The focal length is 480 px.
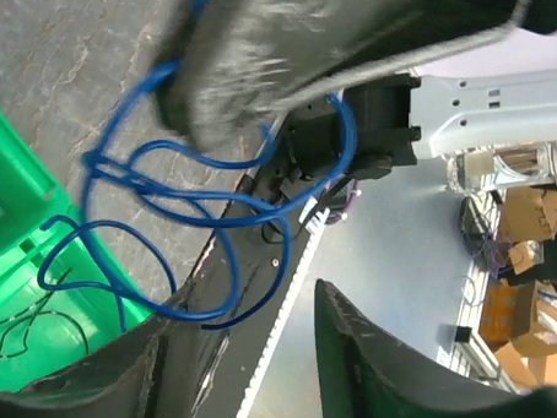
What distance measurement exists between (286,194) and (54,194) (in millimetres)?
258

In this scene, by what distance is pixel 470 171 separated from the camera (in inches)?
33.32

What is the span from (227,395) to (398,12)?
1.329ft

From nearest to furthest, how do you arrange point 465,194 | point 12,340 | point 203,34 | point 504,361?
point 203,34 → point 12,340 → point 465,194 → point 504,361

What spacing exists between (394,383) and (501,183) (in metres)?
0.81

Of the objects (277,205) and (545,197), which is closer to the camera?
(277,205)

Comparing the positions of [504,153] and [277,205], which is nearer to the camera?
[277,205]

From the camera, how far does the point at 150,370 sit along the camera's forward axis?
3.12 inches

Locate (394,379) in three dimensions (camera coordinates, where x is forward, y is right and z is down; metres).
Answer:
(0.075, 0.018, 0.027)

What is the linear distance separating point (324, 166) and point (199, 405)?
26.3 cm

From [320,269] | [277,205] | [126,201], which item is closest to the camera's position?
[126,201]

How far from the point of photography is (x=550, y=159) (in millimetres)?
724

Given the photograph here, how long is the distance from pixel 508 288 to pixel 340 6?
8.943 ft

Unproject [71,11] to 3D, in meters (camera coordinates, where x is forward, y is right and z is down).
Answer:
(0.367, -0.158, -0.151)

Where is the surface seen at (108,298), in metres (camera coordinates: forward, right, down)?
(0.336, -0.121, 0.064)

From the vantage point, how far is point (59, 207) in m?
0.29

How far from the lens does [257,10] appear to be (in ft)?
0.24

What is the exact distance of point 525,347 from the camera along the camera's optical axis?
2419 millimetres

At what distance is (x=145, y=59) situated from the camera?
16.22 inches

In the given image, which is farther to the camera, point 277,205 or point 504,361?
point 504,361

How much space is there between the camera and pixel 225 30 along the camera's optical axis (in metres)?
0.07

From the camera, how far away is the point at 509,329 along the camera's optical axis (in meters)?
2.36

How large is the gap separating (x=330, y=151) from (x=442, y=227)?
390 mm
